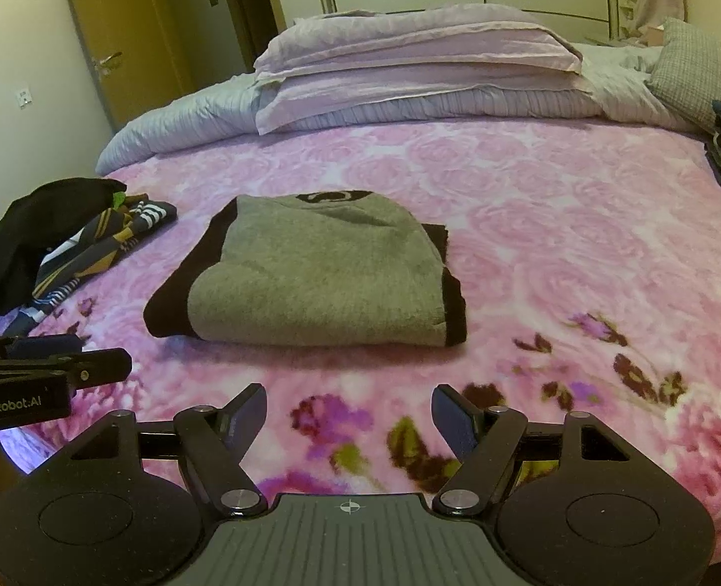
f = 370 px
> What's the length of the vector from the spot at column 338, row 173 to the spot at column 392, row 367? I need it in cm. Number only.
42.0
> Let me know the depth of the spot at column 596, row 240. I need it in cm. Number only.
38.1
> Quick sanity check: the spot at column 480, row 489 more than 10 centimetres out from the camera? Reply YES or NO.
NO
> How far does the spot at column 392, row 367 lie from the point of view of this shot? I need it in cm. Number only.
29.7
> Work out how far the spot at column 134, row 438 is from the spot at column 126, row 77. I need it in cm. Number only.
236.2
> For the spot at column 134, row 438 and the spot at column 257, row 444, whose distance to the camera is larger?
spot at column 257, row 444
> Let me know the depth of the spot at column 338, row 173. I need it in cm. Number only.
61.8
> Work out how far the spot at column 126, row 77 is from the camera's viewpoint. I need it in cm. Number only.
157.8
